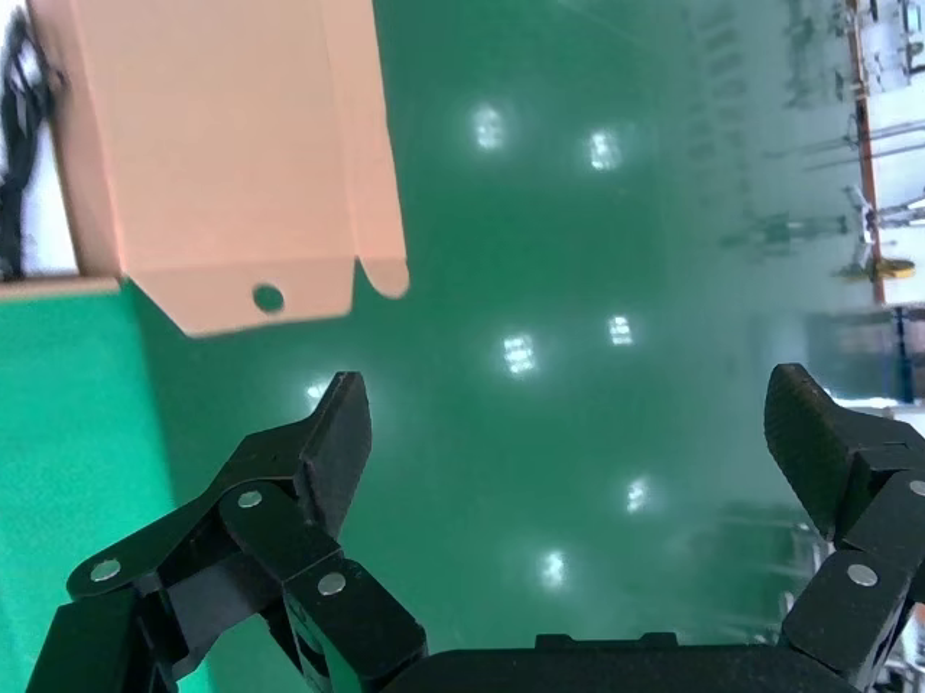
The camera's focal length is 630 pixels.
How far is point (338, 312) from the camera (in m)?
0.533
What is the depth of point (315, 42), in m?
0.523
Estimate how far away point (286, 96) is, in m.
0.496
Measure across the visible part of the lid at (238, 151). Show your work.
Physical span ≈ 24.9 cm
Opposite edges: (80, 173), (388, 131)
Span in the image = √((388 − 80)² + (173 − 131)²) = 311 px
